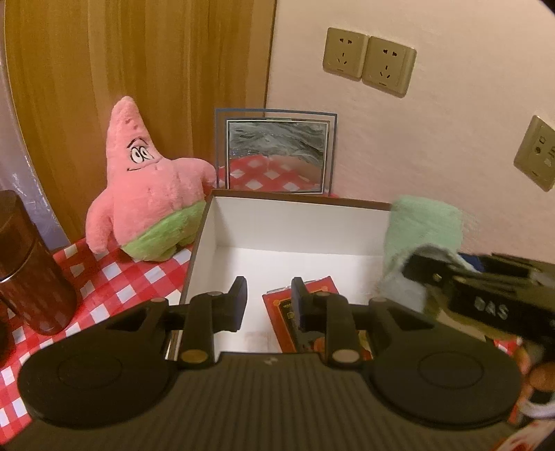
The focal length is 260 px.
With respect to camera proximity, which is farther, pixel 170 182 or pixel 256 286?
pixel 256 286

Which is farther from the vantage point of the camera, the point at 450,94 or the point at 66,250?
the point at 66,250

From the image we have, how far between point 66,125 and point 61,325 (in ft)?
0.964

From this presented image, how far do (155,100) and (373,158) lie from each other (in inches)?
15.91

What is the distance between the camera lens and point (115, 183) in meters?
0.309

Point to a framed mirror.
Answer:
(275, 154)

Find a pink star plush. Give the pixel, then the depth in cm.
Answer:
[145, 184], 31.2 cm

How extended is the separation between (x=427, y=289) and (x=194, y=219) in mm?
312

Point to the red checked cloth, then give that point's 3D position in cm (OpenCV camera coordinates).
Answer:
[114, 278], at (-24.1, 9.0, 34.2)

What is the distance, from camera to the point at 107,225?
301mm

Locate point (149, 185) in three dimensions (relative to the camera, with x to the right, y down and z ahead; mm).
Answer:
(-159, -46, 313)

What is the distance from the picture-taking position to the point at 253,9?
1.257 feet

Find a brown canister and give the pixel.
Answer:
[27,267]

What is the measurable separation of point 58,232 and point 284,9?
61.7 cm

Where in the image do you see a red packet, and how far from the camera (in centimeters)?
(278, 317), 33.0 centimeters

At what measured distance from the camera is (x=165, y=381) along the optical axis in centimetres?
4.8

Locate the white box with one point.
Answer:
(295, 222)

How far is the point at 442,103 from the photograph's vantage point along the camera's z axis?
0.307 meters

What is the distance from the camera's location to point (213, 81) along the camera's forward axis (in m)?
0.434

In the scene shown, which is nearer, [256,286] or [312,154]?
[256,286]

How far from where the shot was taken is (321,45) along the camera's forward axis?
403 millimetres

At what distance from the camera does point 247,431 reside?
0.120 ft

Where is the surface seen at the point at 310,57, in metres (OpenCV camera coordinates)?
(0.080, -0.319, 0.432)
